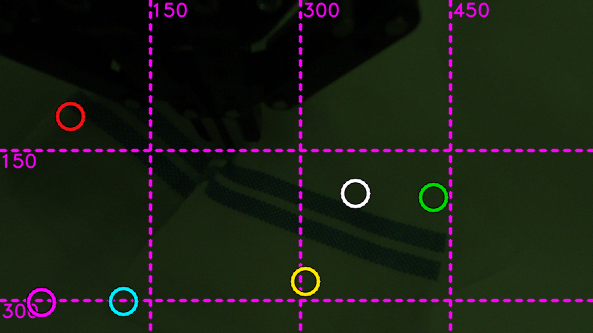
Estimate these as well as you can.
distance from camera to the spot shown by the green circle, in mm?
201 mm
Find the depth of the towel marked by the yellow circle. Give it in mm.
183 mm
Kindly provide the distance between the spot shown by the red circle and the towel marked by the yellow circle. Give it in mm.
152 mm
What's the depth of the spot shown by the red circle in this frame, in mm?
179 mm
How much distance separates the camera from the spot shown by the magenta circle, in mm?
178 mm
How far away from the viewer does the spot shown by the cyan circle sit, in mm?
175 mm
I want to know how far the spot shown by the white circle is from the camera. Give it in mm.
193 mm
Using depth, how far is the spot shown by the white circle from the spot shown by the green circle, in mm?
48 mm
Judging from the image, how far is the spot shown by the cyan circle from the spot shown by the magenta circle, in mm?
44 mm
